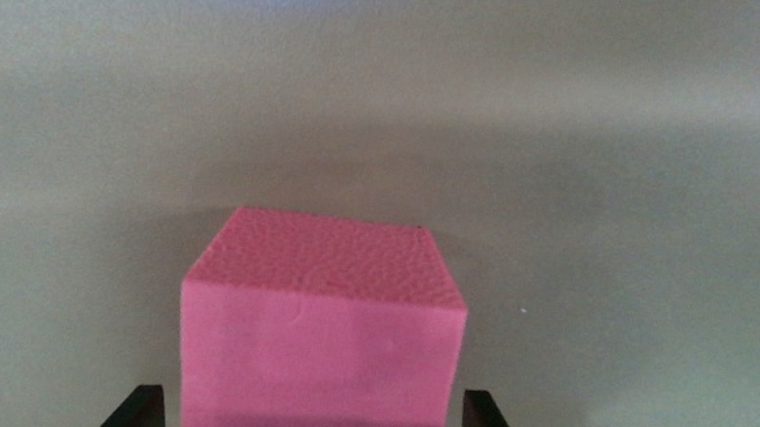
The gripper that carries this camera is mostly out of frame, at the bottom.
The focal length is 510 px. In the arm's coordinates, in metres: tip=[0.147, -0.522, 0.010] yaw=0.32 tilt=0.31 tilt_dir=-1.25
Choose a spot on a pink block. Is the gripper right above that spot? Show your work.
Pink block: at (323, 321)
Going straight down, the gripper lands at: (317, 375)
Gap right in the image ≈ 0.007 m
Gap up in the image ≈ 0.061 m
Image right, in the arm's axes = (cos(yaw), sin(yaw)) = (cos(0.32), sin(0.32)) = (0.949, 0.315)
Image up, in the arm's axes = (-sin(yaw), cos(yaw)) = (-0.315, 0.949)
Move = gap right × image right + gap up × image up = 0.007 × (0.949, 0.315) + 0.061 × (-0.315, 0.949) = (-0.013, 0.060) m
Target = tip + move = (0.147, -0.522) + (-0.013, 0.060) = (0.134, -0.462) m
Length of the move = √((-0.013)² + 0.060²) = 0.061 m
Lined up (within 0.02 m)? 0.061 ≥ 0.02, so no
